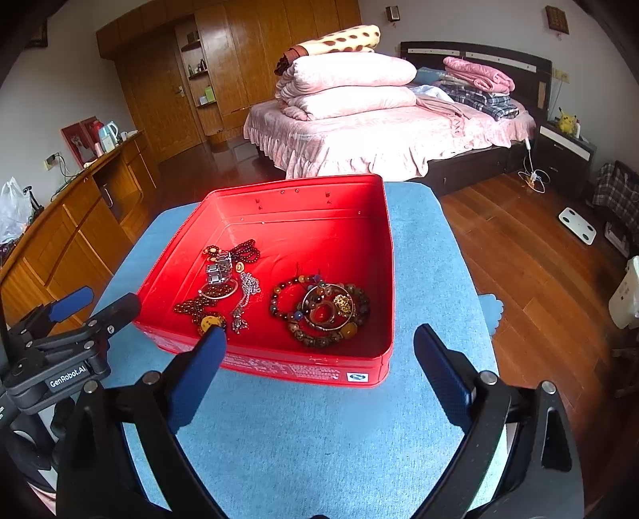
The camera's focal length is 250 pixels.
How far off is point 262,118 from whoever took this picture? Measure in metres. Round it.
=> about 1.45 m
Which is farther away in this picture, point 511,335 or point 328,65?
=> point 328,65
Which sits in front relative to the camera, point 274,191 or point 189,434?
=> point 189,434
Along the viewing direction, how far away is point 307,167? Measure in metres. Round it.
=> about 0.94 m
